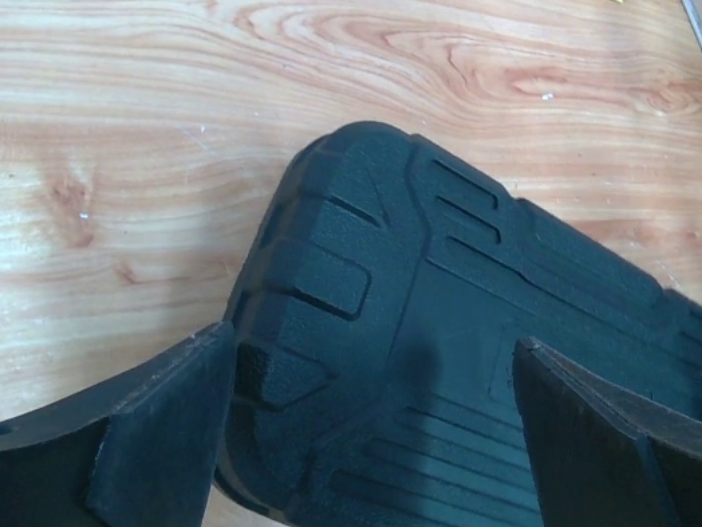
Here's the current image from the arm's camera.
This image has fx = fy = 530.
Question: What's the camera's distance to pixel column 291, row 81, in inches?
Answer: Around 9.7in.

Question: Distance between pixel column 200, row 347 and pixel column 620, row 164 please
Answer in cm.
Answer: Around 30.6cm.

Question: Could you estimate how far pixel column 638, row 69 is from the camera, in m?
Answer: Around 0.360m.

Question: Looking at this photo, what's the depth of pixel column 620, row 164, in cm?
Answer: Around 33.0cm.

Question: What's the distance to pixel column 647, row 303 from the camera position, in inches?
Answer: Around 8.5in.

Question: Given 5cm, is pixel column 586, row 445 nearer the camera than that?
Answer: No.

